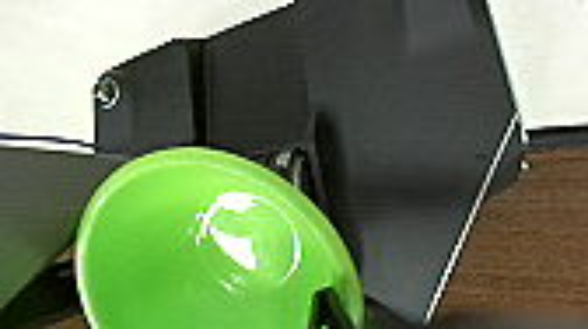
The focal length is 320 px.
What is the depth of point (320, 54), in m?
0.420
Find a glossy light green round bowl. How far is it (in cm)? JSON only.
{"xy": [218, 246], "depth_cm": 17.1}
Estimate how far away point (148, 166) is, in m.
0.119
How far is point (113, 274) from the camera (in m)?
0.150
